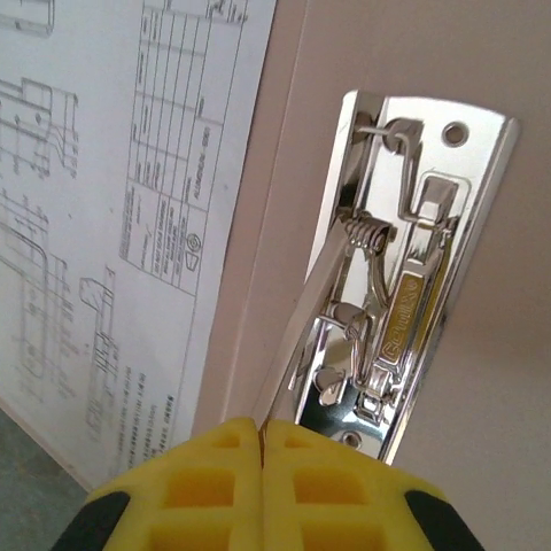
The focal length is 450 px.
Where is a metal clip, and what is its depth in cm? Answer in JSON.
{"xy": [417, 165], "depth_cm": 10.5}
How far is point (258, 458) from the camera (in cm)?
7.3
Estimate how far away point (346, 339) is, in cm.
12.1
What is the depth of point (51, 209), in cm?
18.7
